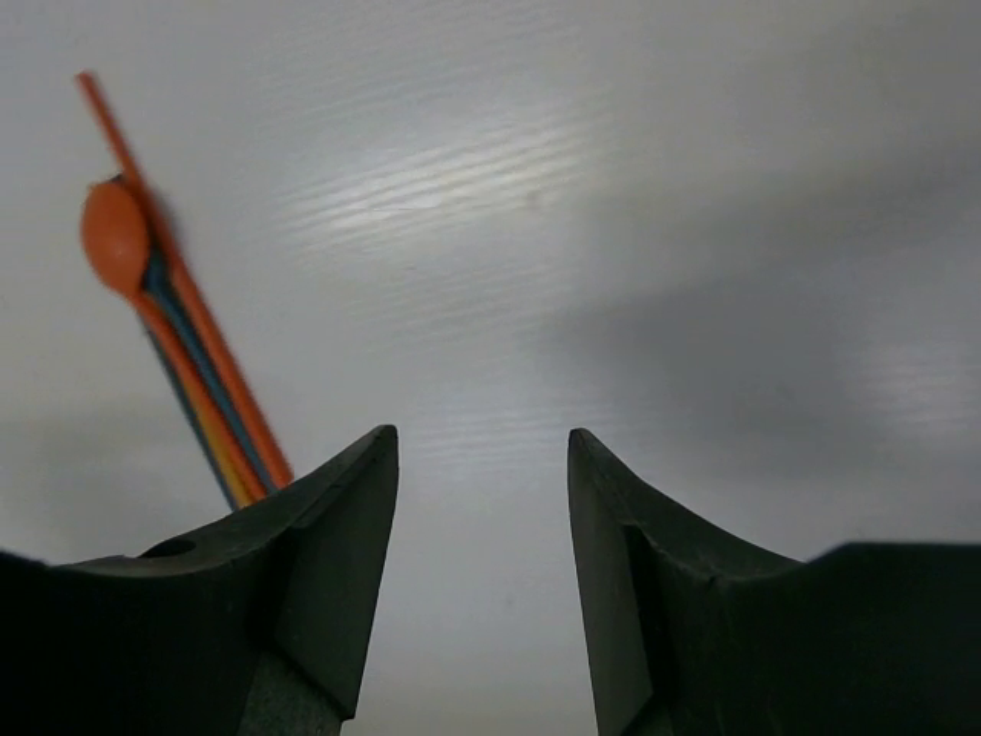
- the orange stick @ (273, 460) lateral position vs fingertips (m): left by 0.10
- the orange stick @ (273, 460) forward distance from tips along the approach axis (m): 0.06
